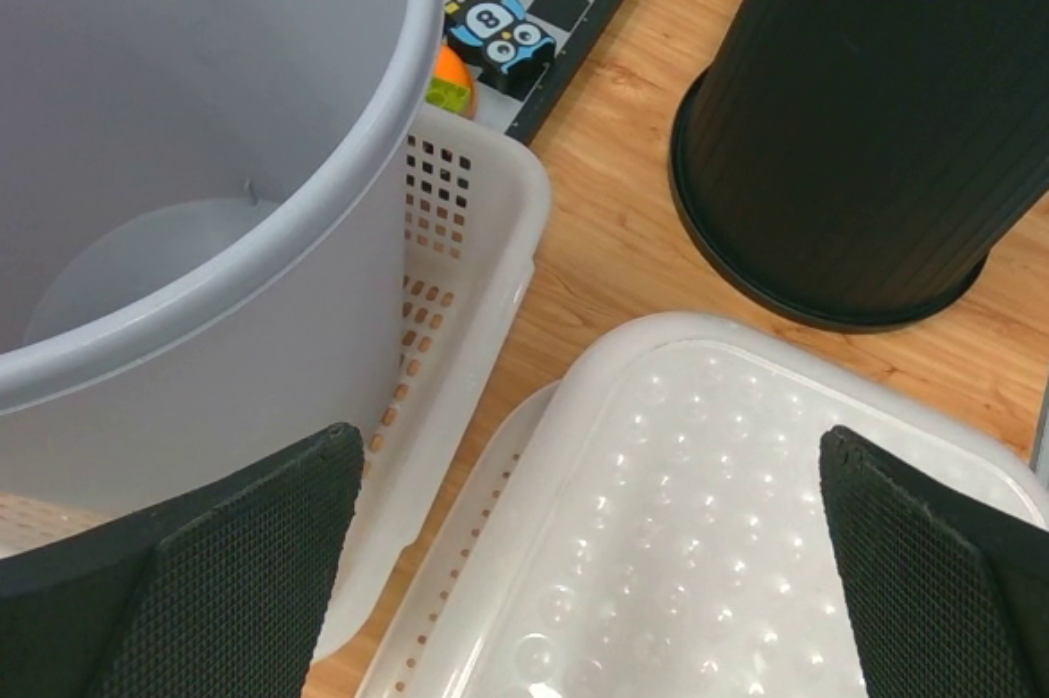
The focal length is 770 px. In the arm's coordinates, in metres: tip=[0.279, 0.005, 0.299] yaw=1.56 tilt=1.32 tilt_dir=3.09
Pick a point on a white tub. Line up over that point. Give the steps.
White tub: pixel (122, 65)
Spot straight below the gripper: (533, 562)
Offset right in the picture ≈ -0.200 m
Offset up in the picture ≈ 0.219 m
Picture right, in the arm's axes = (cos(yaw), sin(yaw)) = (cos(1.56), sin(1.56)) = (0.011, 1.000)
Picture up, in the arm's axes = (-sin(yaw), cos(yaw)) = (-1.000, 0.011)
Move = offset right × picture right + offset up × picture up = -0.200 × (0.011, 1.000) + 0.219 × (-1.000, 0.011) = (-0.221, -0.198) m
New position = tip + move = (0.279, 0.005) + (-0.221, -0.198) = (0.058, -0.193) m
Distance to move = √((-0.221)² + (-0.198)²) = 0.297 m
Lined up before moving (within 0.02 m)? 0.297 ≥ 0.02, so no
